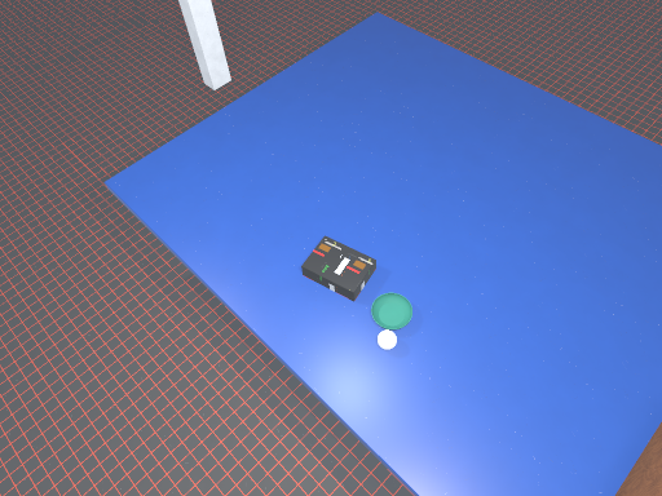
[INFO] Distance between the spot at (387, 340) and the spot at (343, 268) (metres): 0.210
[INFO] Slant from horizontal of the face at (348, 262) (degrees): 0
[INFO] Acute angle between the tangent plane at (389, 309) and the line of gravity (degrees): 88
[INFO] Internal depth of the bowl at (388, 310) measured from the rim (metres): 0.018
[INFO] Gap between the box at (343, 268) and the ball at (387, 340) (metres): 0.109
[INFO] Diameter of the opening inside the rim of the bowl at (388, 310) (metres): 0.092
